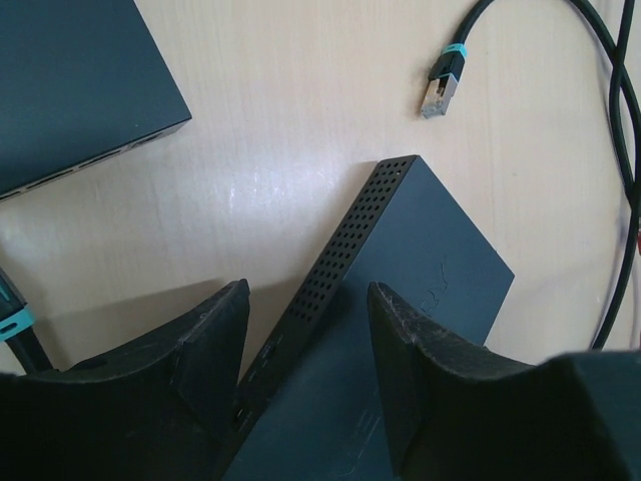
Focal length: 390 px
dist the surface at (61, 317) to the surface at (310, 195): 104 millimetres
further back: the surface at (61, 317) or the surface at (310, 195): the surface at (310, 195)
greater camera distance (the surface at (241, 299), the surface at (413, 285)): the surface at (413, 285)
